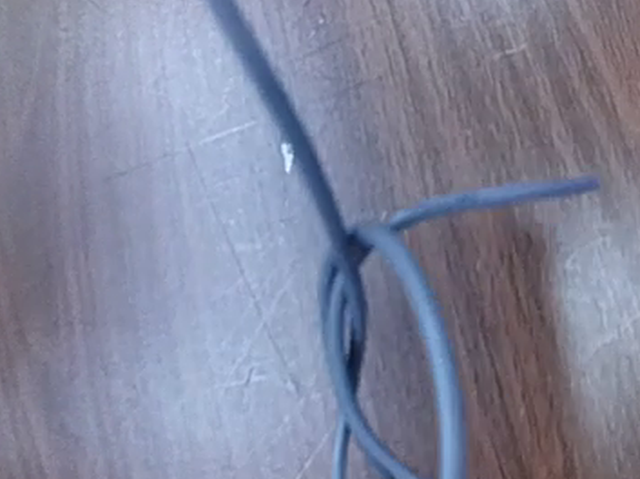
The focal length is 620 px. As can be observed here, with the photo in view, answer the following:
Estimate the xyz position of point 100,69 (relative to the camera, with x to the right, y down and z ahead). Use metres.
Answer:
(-0.071, -0.054, 0.184)

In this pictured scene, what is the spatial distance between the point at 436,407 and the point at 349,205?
0.053m

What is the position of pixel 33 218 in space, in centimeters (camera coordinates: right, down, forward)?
(-9.4, -0.8, 18.7)

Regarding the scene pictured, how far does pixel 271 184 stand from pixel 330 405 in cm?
5.8

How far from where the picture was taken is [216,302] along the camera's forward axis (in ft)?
0.526

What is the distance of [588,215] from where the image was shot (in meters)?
0.131

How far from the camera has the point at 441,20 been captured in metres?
0.148

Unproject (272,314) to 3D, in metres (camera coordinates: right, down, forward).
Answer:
(-0.012, 0.019, 0.154)

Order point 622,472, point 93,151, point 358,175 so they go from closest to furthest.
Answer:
point 622,472 → point 358,175 → point 93,151

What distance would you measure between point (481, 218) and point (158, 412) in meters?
0.101

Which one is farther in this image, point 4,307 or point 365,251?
point 4,307

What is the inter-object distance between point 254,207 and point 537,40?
8.3 centimetres

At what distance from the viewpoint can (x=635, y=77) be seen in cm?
13.0

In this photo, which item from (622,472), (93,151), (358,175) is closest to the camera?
(622,472)

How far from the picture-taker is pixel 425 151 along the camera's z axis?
145 millimetres

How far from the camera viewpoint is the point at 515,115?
139mm

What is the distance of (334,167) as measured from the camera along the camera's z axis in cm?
15.3

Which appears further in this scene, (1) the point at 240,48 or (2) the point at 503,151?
(1) the point at 240,48

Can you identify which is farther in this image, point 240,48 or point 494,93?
point 240,48

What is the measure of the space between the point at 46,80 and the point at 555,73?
0.160 metres

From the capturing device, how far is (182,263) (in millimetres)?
165

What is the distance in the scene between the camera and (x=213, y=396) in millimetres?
158
